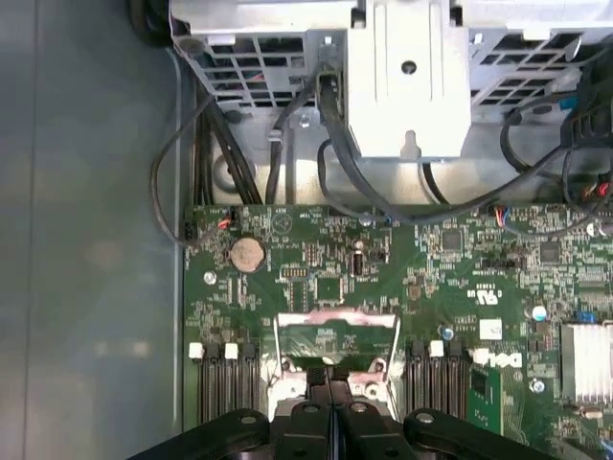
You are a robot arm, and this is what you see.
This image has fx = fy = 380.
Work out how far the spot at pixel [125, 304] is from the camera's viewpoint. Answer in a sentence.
From where the picture was taken, the spot at pixel [125, 304] is about 16.7cm away.
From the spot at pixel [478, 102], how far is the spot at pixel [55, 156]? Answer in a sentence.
In the real scene, the spot at pixel [478, 102] and the spot at pixel [55, 156] are separated by 22.2cm, point to point.
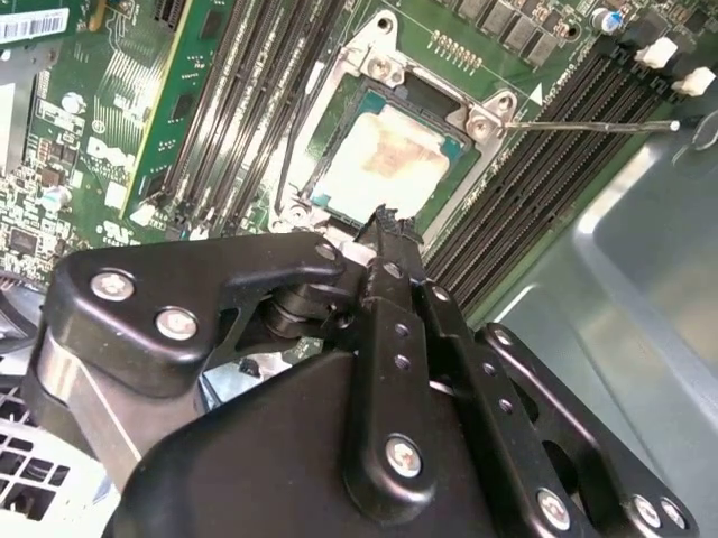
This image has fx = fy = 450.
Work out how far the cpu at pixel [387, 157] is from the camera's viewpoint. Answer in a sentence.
From where the picture was taken, the cpu at pixel [387, 157] is about 17.9cm away.
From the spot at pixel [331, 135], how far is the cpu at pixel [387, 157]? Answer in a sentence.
In the real scene, the spot at pixel [331, 135] and the cpu at pixel [387, 157] are separated by 2.5cm, point to point.
